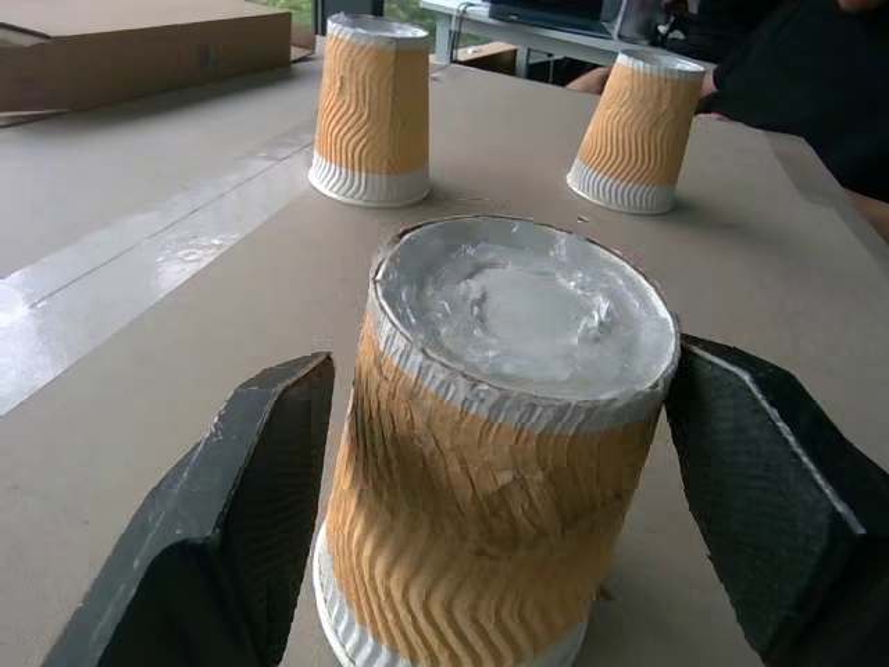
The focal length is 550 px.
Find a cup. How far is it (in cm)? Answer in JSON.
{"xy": [500, 460], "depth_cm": 7.5}
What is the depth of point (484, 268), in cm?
9.9
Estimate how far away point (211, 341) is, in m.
0.191
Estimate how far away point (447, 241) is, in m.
0.102
